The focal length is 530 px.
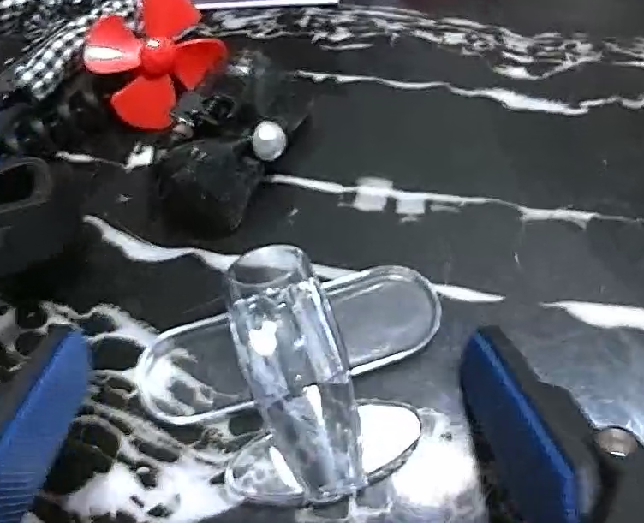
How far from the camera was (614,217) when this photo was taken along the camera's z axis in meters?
0.142

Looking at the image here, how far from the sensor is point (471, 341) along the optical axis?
11.7cm

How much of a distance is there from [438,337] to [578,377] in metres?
0.038

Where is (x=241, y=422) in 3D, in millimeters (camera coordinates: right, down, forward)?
(-19, 41, 127)

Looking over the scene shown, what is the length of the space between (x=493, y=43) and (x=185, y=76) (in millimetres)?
123

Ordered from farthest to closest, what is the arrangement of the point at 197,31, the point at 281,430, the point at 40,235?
1. the point at 197,31
2. the point at 40,235
3. the point at 281,430

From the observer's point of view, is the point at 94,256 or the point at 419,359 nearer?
the point at 419,359

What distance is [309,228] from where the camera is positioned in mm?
155

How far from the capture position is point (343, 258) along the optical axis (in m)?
0.148

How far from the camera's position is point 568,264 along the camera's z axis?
137 millimetres

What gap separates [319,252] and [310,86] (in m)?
0.074

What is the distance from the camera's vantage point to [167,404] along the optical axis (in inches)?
5.15

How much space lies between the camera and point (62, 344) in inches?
3.94

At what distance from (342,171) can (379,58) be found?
60 mm

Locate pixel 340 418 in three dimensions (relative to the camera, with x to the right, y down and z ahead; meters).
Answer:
(0.004, 0.035, 0.113)

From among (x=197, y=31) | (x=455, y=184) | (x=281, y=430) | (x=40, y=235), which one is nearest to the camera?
(x=281, y=430)

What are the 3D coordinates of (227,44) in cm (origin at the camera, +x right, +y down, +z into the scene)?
(-4.1, -9.4, 21.2)

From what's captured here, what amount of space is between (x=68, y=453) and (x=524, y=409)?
11.2 centimetres

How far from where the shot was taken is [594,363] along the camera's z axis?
0.121m

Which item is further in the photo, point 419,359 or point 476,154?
point 476,154

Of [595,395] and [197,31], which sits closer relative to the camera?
[595,395]

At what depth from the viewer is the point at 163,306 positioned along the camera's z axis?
0.147m

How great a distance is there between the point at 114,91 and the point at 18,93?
4.0cm
